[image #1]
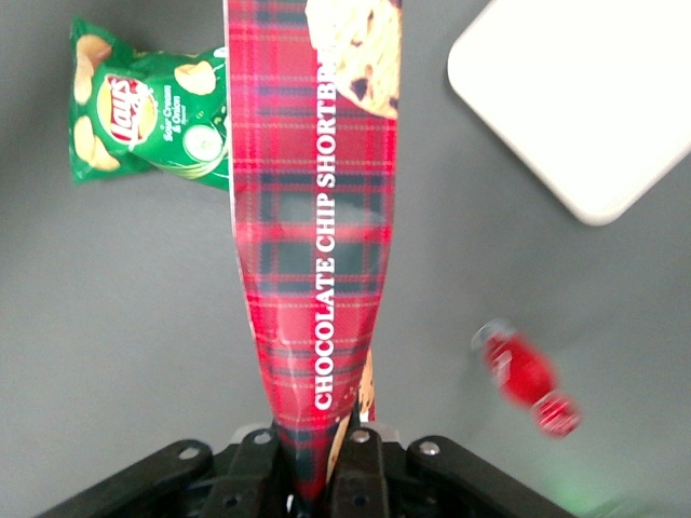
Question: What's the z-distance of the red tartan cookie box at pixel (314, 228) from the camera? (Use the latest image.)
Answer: 10.1 cm

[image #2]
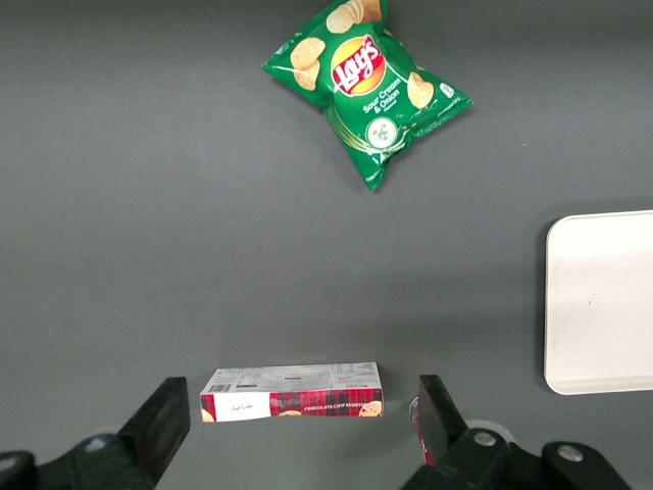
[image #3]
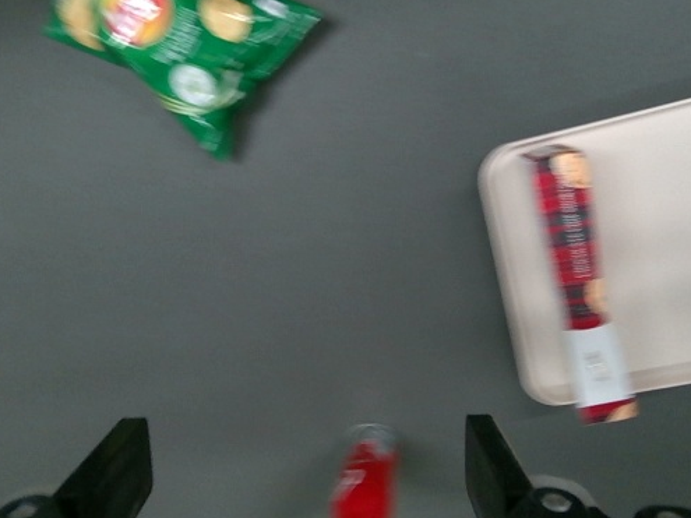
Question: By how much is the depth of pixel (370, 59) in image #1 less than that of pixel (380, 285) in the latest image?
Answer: 45.3 cm

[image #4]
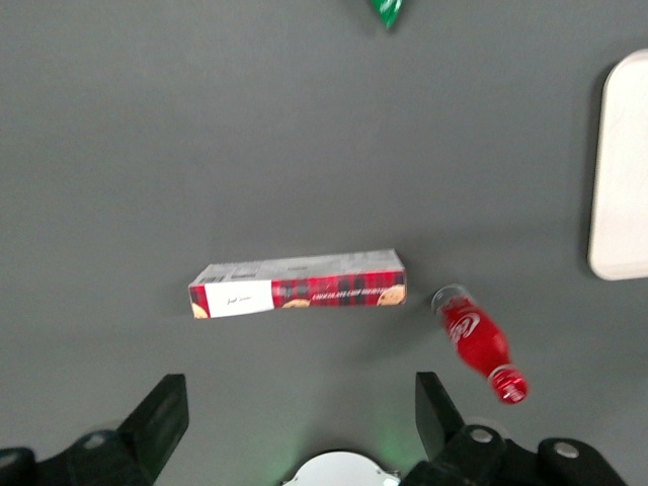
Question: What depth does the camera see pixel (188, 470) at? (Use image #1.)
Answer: 10.2 cm

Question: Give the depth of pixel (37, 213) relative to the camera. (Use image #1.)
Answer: 52.0 cm

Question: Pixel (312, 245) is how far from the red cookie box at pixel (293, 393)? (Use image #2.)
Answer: 20.0 cm

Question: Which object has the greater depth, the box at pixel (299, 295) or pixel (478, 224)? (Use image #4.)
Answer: Pixel (478, 224)

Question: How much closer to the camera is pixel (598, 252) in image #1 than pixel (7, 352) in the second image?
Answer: 9.3 cm

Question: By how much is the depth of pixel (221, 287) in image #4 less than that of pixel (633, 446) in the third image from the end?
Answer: 17.6 cm

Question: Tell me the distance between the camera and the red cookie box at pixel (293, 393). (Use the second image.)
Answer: 50.8 cm

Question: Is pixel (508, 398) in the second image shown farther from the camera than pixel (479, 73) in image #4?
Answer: Yes

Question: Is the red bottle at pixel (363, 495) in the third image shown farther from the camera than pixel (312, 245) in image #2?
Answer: No

